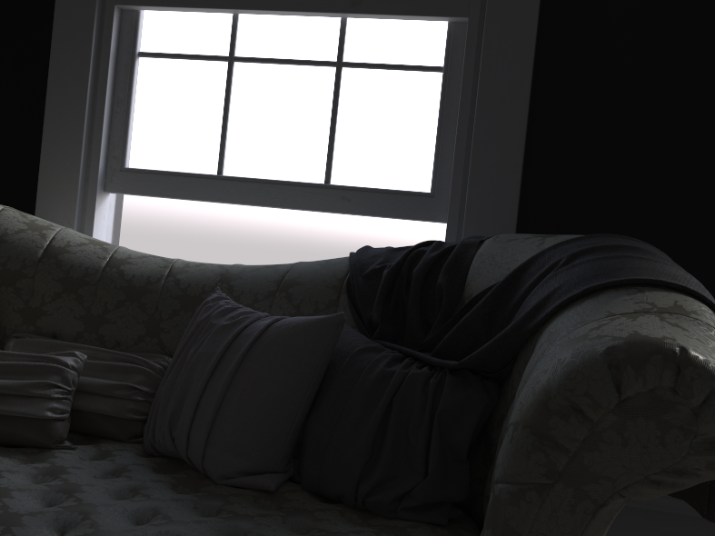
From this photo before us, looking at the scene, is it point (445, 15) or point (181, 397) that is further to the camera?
point (445, 15)

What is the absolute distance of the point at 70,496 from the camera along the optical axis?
1723 mm

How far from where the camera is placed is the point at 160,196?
3.12 meters

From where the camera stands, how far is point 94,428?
2201 mm

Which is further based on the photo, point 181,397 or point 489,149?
point 489,149

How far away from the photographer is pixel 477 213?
9.13 feet

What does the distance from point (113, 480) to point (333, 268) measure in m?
0.89

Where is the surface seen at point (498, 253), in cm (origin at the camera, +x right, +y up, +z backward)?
(36, 4, -208)

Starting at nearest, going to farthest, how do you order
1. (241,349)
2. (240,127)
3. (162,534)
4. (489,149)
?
(162,534), (241,349), (489,149), (240,127)

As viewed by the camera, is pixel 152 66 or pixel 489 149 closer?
pixel 489 149

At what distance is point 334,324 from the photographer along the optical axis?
1985 mm

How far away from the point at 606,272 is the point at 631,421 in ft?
1.57

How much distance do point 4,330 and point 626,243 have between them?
184cm

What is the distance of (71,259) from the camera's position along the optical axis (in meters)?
2.56

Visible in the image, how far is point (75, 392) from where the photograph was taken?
87.9 inches

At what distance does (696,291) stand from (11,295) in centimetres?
198

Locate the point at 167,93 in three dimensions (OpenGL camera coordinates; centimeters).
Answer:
(-74, 68, -315)

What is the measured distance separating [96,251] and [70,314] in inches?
9.6

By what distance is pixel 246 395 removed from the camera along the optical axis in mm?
1941

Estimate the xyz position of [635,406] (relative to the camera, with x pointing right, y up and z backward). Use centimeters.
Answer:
(42, -21, -121)

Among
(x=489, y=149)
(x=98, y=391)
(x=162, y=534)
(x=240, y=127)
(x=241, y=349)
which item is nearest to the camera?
(x=162, y=534)

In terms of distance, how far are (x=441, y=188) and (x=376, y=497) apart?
4.54 ft

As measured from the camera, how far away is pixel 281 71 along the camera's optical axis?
3.05m
